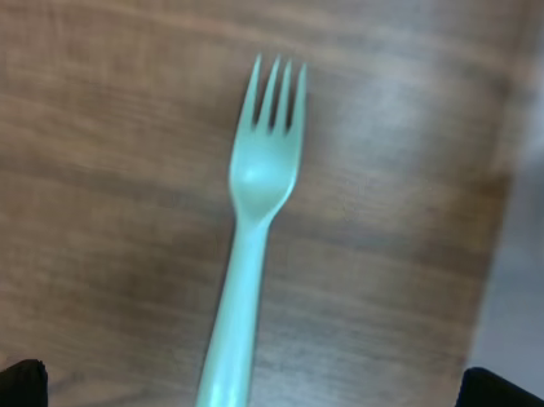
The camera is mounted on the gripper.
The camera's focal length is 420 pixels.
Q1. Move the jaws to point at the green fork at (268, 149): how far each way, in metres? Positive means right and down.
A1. +0.005, -0.031

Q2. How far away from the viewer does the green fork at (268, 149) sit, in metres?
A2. 0.158

